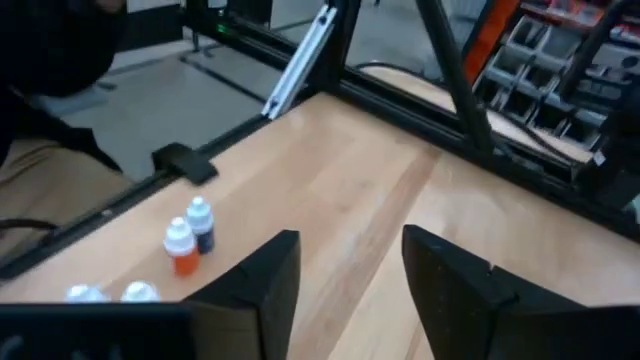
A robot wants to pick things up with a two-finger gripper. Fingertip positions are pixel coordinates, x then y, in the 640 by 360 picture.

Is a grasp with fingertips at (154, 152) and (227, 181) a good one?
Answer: No

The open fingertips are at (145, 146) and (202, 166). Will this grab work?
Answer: No

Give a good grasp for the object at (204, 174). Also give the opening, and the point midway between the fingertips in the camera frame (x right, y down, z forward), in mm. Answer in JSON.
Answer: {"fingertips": [[162, 176], [205, 151]], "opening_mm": 49, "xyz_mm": [-125, -16, 296]}

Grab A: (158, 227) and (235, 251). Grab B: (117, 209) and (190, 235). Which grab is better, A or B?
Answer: A

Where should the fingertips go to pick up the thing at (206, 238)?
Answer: [[161, 289], [216, 211]]

